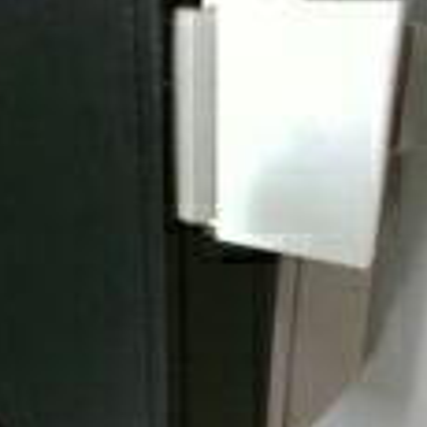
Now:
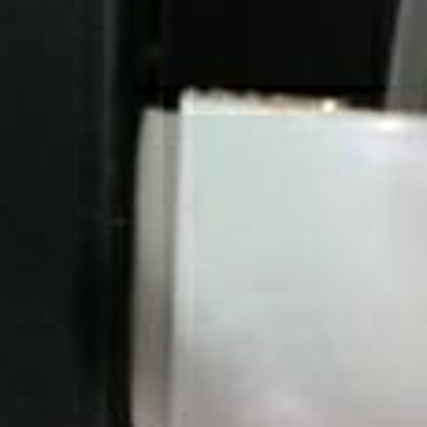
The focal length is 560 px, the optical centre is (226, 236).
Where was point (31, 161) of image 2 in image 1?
[73, 55]
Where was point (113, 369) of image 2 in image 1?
[164, 182]
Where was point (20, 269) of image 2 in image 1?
[62, 139]
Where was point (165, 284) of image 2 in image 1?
[199, 119]
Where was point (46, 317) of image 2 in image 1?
[97, 166]
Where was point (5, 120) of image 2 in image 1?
[36, 28]
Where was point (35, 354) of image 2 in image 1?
[85, 197]
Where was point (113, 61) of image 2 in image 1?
out of view
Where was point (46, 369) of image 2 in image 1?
[99, 203]
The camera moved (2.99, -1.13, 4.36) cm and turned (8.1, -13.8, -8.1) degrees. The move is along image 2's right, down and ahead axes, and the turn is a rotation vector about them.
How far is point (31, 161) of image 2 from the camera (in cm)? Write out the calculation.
In image 1: (73, 55)
Lens distortion: small
Without the rotation = (73, 55) rotated by (-8.1, 13.8, 8.1) degrees = (234, 134)
Shift in x = 234 − 31 = 203 px
Pixels from centre = 234 − 226 = 8 px
Depth = (focal length × move right − pixels from centre × move ahead) ÷ shift = (560 × 2.99 − 8 × 4.36) ÷ 203 = (1674.4 − 34.88) ÷ 203 = 1639.52 ÷ 203 = 8.1 cm
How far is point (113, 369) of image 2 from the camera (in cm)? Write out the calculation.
In image 1: (164, 182)
Lens distortion: small
Without the rotation = (164, 182) rotated by (-8.1, 13.8, 8.1) degrees = (302, 263)
Shift in x = 302 − 113 = 189 px
Pixels from centre = 302 − 226 = 76 px
Depth = (focal length × move right − pixels from centre × move ahead) ÷ shift = (560 × 2.99 − 76 × 4.36) ÷ 189 = (1674.4 − 331.36) ÷ 189 = 1343.04 ÷ 189 = 7.1 cm
